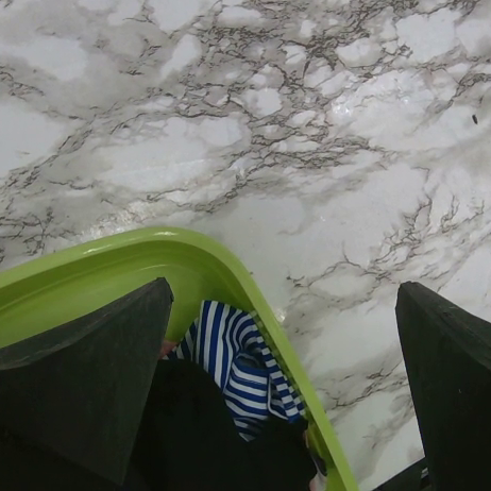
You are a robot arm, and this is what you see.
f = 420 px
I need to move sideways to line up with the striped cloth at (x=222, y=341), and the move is 51 millimeters to the left.
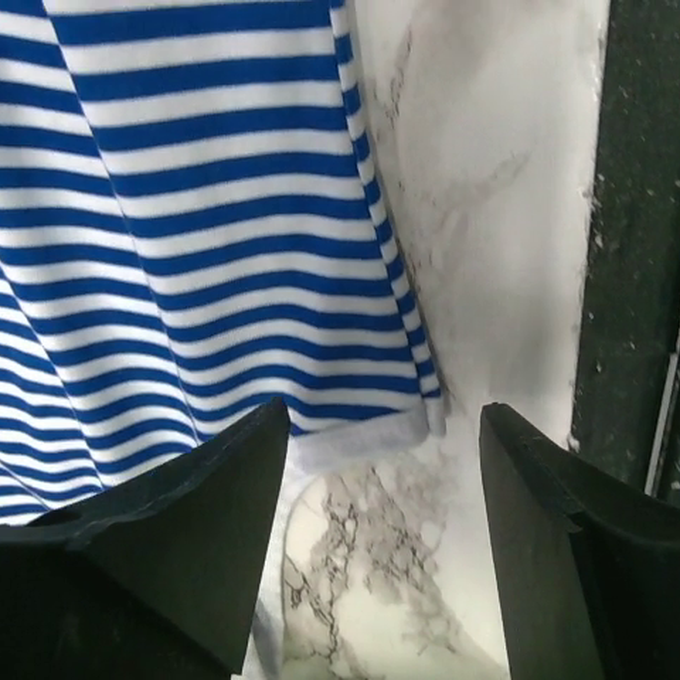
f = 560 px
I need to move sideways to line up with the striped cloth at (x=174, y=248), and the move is 54 millimeters to the left.
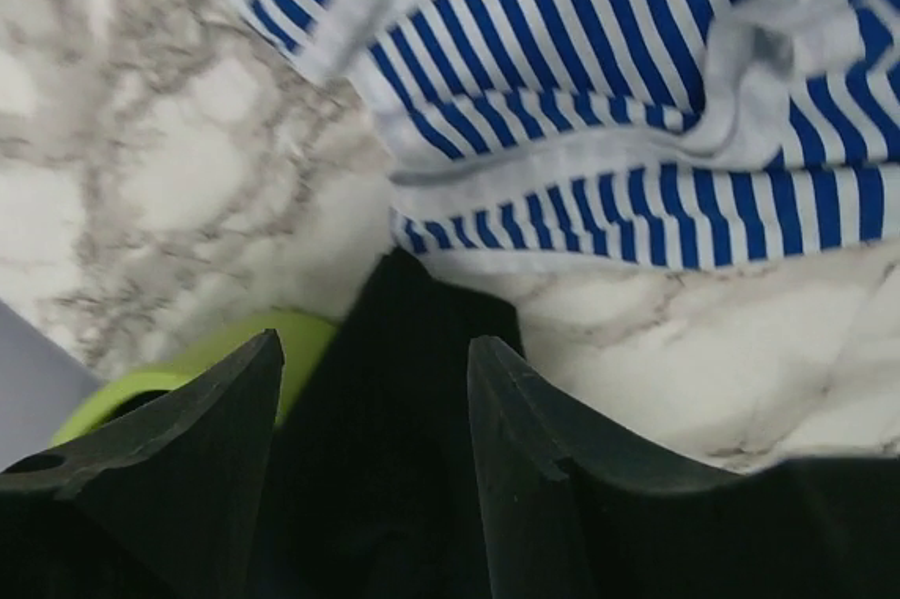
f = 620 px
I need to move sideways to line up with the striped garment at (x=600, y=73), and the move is 66 millimeters to the right.
